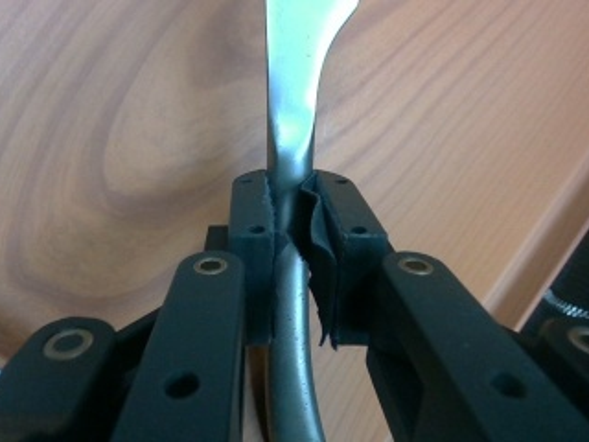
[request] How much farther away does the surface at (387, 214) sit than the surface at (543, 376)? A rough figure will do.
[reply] 0.09 m.
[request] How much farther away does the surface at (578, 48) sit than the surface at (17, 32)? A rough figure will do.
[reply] 0.09 m.
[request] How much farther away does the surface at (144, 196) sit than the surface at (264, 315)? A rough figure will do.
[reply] 0.03 m.
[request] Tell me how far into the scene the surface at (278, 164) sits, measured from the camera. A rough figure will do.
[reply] 0.10 m.
